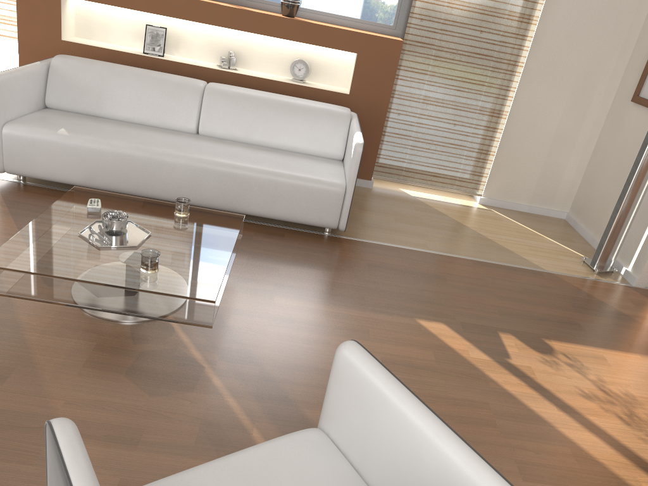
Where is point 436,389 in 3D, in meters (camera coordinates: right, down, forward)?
(0.49, 0.64, 2.44)

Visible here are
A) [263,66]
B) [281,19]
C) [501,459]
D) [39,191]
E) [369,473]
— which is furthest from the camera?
[263,66]

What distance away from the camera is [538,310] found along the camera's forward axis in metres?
3.30

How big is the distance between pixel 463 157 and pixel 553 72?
948 mm

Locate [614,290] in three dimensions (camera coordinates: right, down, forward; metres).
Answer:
(1.95, 0.32, 3.77)

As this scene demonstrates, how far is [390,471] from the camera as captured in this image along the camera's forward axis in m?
1.35

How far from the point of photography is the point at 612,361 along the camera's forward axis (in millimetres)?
2926

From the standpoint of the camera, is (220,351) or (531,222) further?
(531,222)

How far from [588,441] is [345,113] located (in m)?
2.60

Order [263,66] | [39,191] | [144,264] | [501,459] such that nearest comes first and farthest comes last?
[501,459] < [144,264] < [39,191] < [263,66]

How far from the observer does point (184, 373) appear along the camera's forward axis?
2237mm

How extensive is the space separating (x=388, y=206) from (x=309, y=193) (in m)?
1.08

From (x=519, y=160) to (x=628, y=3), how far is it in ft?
4.57

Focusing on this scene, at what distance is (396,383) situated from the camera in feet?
4.43

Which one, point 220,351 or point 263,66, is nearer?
point 220,351

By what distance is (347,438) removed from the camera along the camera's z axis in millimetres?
1483

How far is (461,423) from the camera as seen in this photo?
2.27 metres

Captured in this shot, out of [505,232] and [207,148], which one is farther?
[505,232]

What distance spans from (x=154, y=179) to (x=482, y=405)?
7.63 feet

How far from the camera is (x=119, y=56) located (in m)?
4.34

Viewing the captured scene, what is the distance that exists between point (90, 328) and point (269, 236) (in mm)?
1381

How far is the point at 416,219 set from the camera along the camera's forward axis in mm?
4293

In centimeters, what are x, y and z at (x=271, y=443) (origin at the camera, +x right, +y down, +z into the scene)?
(-14, 53, 148)
